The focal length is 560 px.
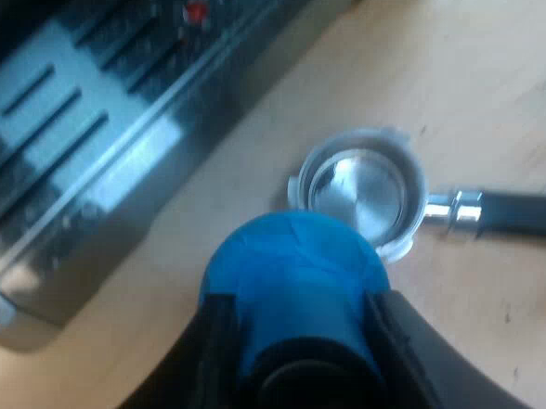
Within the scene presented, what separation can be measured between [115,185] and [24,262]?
4.6 centimetres

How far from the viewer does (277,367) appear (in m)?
0.083

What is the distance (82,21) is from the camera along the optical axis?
25.0cm

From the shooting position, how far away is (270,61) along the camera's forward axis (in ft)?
0.907

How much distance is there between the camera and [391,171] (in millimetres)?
271

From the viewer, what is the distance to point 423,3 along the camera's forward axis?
326 mm

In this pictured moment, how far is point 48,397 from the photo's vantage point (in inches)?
10.52

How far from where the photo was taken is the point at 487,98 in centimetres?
31.5

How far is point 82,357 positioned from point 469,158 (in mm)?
224

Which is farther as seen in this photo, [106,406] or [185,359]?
[106,406]

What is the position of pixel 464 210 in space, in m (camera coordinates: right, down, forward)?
(0.094, 0.003, 0.277)

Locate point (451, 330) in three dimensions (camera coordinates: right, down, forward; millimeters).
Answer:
(90, 64, 285)

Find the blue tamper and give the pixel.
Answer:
(292, 271)

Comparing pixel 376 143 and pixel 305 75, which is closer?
pixel 376 143

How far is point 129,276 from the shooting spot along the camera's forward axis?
11.11 inches

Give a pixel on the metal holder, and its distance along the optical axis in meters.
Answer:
(361, 189), 0.275 meters

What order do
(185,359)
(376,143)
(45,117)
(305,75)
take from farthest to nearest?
1. (305,75)
2. (376,143)
3. (45,117)
4. (185,359)

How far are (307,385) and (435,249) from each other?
0.739 feet

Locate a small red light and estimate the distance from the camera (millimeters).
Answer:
(194,13), 255 millimeters

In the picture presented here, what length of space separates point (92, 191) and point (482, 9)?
241 millimetres
